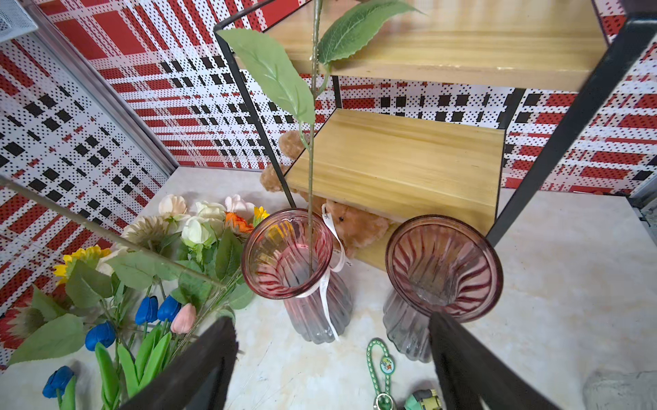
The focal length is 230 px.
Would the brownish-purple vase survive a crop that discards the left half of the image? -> yes
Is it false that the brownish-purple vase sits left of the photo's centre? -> yes
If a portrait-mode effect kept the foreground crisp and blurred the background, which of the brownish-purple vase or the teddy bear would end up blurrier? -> the teddy bear
